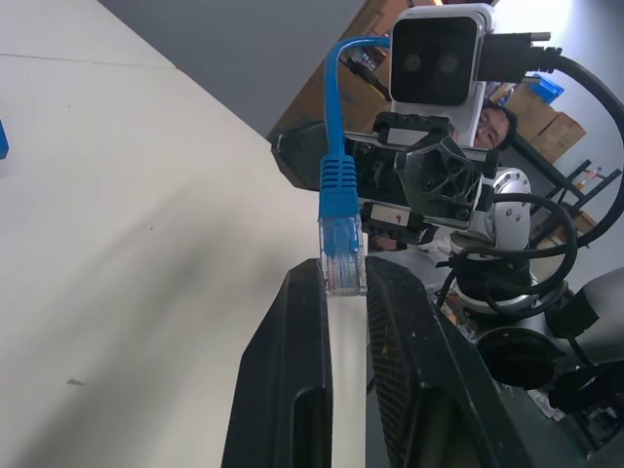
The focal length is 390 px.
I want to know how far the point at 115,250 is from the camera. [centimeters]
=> 23 cm
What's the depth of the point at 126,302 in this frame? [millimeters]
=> 208 mm
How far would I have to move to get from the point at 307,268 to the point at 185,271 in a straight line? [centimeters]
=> 19 cm
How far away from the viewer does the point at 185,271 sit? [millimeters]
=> 257 mm
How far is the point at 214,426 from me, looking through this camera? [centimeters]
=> 19 cm
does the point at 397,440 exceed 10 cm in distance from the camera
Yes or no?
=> no
